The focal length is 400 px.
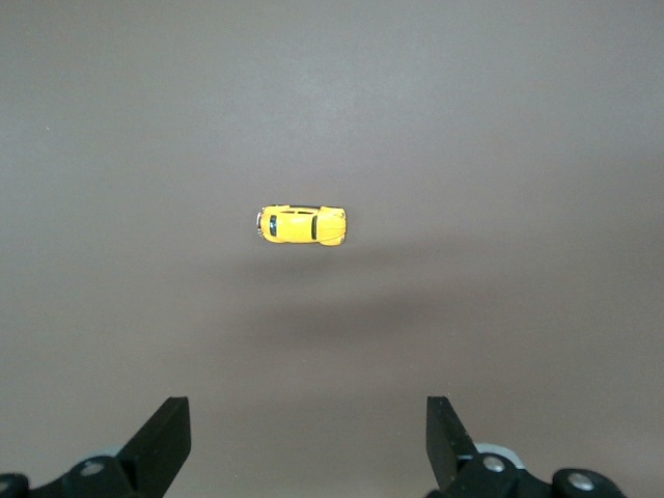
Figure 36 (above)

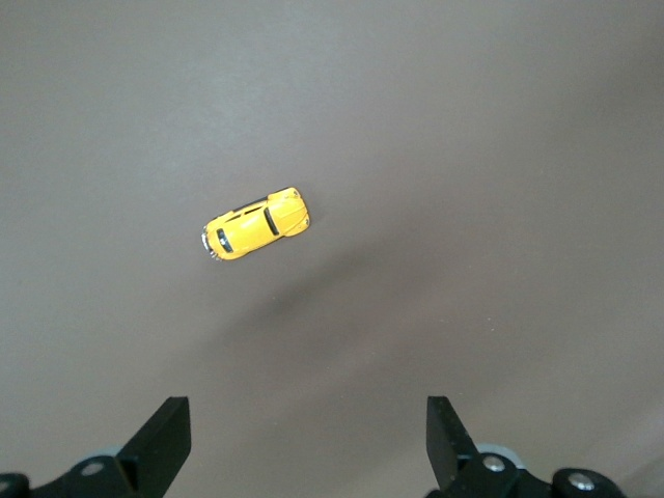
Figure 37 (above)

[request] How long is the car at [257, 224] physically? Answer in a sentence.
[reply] The actual length of the car at [257, 224] is close to 11.3 centimeters.
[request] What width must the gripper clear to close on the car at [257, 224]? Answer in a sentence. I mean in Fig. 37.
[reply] In reality, the car at [257, 224] is 4.4 centimeters wide.
